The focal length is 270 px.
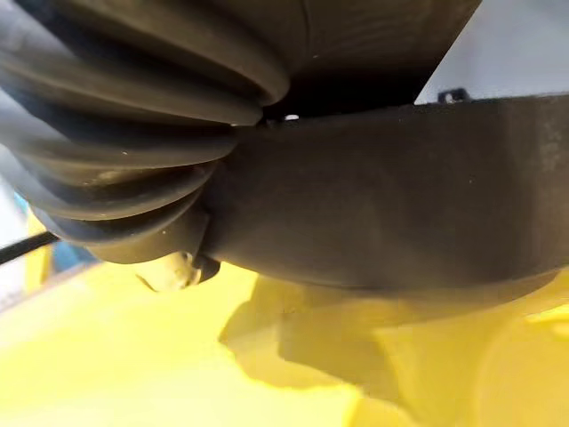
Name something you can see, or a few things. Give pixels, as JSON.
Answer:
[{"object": "housing", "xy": [401, 205]}]

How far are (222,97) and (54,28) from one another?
26 millimetres

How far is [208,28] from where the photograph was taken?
41 millimetres

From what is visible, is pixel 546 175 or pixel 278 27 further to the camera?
pixel 546 175

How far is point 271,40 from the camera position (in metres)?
0.05

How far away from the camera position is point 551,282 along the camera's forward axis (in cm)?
9.7

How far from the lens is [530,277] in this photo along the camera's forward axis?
101mm

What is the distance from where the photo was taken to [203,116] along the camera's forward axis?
52 mm

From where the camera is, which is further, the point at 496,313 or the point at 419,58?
the point at 496,313

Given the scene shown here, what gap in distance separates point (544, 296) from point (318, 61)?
0.366 ft

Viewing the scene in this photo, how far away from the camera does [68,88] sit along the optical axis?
0.04 meters

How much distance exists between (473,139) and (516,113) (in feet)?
0.04

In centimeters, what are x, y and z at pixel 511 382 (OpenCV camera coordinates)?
(8.8, 5.9, 10.0)

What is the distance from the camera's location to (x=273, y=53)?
0.177 ft

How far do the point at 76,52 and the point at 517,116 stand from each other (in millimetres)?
98

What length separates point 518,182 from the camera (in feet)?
0.28

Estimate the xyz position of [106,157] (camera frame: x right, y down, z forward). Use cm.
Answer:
(-2.9, -1.1, 4.5)

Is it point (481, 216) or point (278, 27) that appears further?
point (481, 216)
